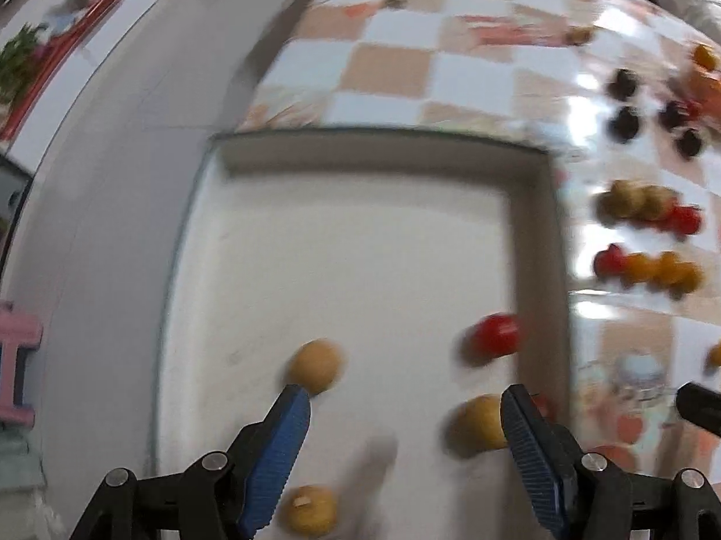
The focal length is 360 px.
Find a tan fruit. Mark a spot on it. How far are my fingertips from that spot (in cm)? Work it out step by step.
Where the fingertips would meet: pixel (404, 390), depth ≈ 13.1 cm
Tan fruit: pixel (315, 365), depth ≈ 16.3 cm
Ahead = object depth − fingertip depth = 16.3 − 13.1 = 3.2 cm
Right of the fingertips ≈ -4.2 cm
Down from the fingertips ≈ -0.3 cm
Straight-line distance = √(ahead² + right² + down²) = √(3.2² + (-4.2)² + (-0.3)²) = 5.3 cm
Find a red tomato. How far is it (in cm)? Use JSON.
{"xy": [493, 337], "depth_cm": 17.3}
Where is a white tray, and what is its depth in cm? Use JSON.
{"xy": [354, 248], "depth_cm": 20.3}
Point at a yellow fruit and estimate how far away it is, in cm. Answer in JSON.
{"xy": [309, 508], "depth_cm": 14.5}
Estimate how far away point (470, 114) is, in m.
0.233
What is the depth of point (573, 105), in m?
0.241
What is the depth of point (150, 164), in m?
0.788
